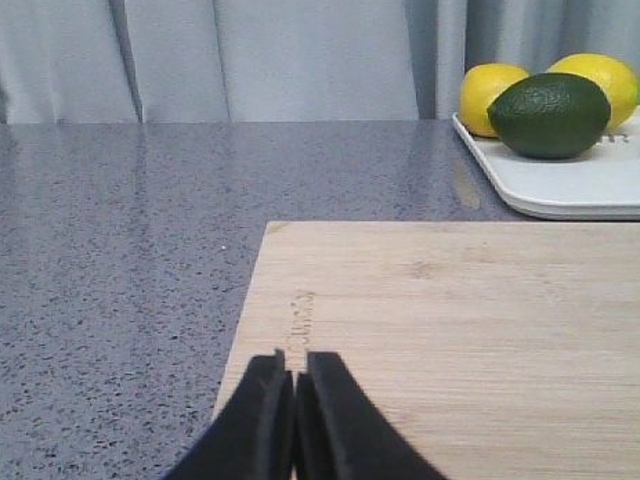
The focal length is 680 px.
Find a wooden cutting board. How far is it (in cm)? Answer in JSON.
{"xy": [552, 360], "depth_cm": 24.8}
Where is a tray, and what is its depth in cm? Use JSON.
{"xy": [626, 177], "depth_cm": 48.2}
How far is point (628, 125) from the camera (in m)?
0.62
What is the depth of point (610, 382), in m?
0.23
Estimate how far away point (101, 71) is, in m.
0.65
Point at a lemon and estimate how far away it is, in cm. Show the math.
Position in the image: (484, 80)
Edge pixels: (468, 129), (502, 64)
Apparent size = √((502 - 468)² + (129 - 64)²) = 73 px
Physical size ≈ 5.9 cm
Depth = focal length · physical size / apparent size = 680 · 5.9 / 73 = 55.0 cm
